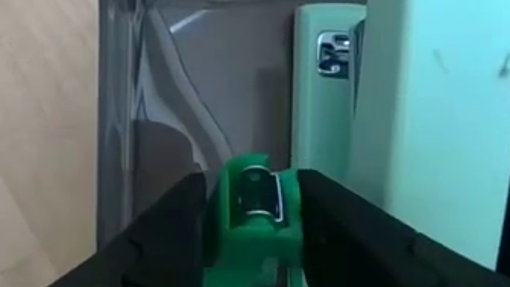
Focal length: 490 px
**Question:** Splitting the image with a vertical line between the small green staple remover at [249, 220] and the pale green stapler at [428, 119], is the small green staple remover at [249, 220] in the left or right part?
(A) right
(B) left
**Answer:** (B) left

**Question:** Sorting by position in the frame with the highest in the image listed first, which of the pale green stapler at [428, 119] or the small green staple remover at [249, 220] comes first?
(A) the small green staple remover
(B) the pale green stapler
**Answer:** (B) the pale green stapler

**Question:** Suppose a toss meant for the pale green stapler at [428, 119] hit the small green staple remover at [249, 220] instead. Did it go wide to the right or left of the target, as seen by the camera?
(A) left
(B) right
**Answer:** (A) left

